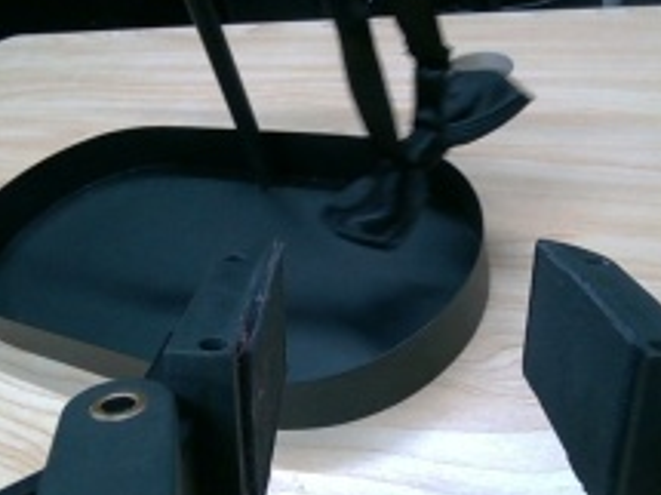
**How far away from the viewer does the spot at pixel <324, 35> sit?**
53.0 cm

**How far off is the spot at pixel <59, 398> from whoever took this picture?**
30.3 cm

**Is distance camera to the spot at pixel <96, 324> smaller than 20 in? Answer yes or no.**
yes

